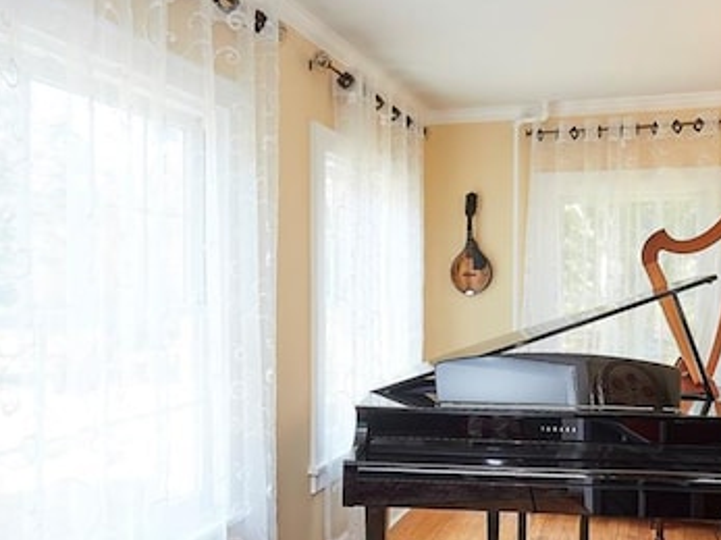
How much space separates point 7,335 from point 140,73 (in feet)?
2.49

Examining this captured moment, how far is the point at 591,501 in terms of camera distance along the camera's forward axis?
205 cm

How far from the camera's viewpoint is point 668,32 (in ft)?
9.30

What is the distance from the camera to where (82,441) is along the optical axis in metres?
1.70

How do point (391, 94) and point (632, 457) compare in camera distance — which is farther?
point (391, 94)

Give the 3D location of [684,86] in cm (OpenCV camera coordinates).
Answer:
(183, -104, 360)

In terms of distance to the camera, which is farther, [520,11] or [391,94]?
[391,94]

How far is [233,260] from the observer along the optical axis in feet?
7.40

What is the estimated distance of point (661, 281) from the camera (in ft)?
8.14

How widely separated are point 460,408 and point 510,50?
1.79 m

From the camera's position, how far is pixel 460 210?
440cm

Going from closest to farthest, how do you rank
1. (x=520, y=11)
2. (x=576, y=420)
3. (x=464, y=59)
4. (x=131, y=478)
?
(x=131, y=478), (x=576, y=420), (x=520, y=11), (x=464, y=59)

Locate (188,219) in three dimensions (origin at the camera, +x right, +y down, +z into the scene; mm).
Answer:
(-499, -150, 2088)

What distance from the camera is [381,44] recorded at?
3212mm

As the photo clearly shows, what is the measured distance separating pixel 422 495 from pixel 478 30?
1.96 metres

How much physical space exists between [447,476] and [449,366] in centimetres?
44

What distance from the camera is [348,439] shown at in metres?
3.25

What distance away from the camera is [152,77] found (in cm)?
192

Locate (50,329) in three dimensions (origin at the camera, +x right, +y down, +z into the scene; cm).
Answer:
(-69, 14, 164)

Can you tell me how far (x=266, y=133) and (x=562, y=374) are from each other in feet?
4.49

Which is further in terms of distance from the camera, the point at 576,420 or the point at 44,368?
the point at 576,420

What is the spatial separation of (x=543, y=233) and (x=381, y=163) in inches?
46.7

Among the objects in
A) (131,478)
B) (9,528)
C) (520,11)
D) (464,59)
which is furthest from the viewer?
(464,59)
